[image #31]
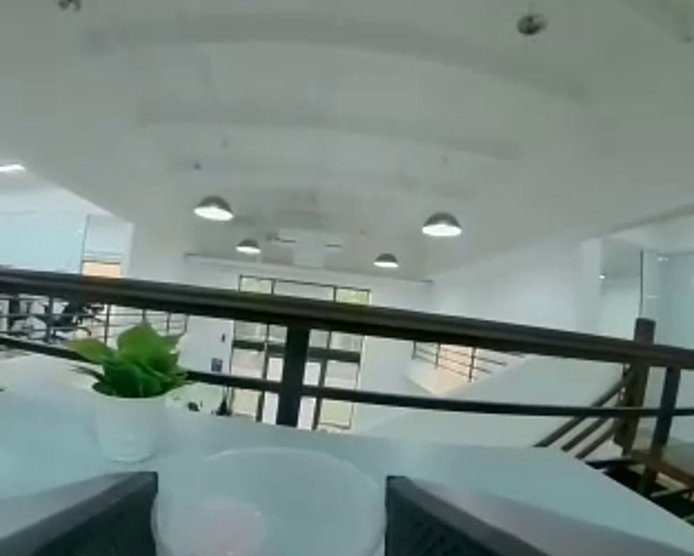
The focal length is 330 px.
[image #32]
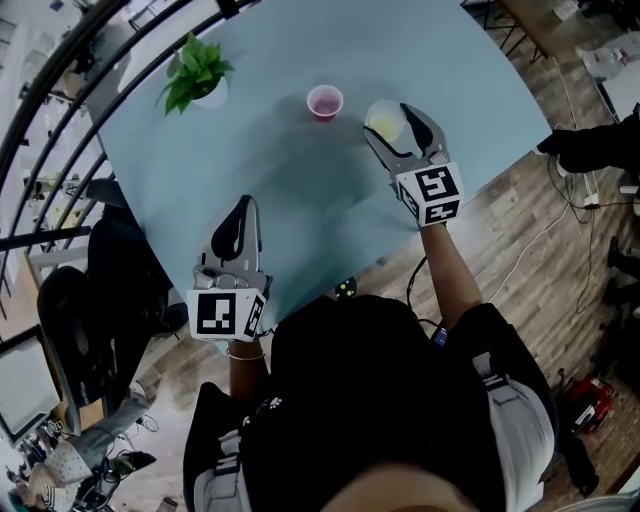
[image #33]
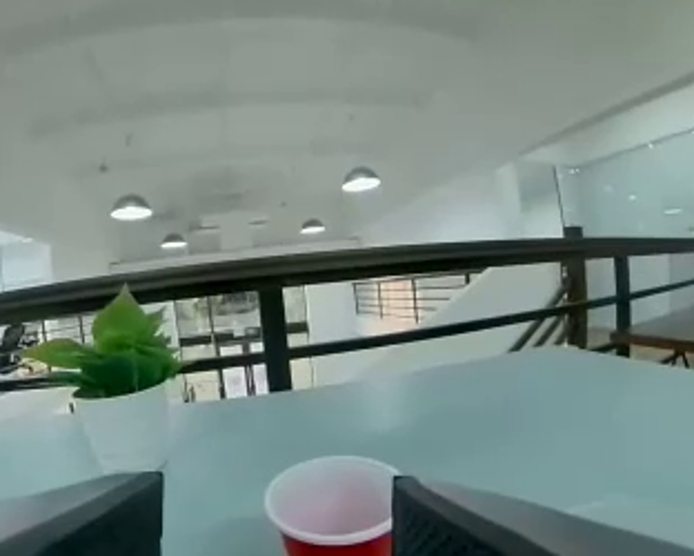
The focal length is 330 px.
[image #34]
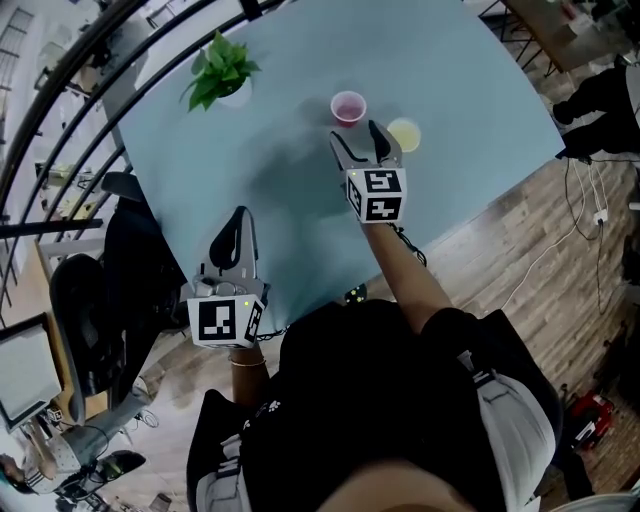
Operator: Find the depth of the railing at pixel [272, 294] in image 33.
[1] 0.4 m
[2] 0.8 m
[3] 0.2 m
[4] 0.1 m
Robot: [2] 0.8 m
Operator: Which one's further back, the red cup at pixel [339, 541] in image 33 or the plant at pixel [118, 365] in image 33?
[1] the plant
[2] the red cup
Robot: [1] the plant
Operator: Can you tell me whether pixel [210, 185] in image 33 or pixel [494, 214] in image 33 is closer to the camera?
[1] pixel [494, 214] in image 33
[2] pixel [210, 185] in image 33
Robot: [1] pixel [494, 214] in image 33
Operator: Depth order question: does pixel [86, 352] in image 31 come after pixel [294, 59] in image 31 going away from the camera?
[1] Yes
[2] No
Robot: [2] No
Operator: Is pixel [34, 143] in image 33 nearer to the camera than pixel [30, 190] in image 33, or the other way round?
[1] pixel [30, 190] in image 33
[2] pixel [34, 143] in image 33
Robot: [2] pixel [34, 143] in image 33
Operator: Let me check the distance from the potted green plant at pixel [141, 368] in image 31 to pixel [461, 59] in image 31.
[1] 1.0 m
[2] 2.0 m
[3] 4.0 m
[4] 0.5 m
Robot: [3] 4.0 m
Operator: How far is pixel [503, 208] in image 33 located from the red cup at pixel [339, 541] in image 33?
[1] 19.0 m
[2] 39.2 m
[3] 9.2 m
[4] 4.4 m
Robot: [4] 4.4 m
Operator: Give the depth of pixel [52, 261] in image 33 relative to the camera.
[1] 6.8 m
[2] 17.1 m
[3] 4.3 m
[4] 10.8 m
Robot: [3] 4.3 m
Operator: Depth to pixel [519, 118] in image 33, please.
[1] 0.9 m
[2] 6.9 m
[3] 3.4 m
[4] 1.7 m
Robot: [3] 3.4 m
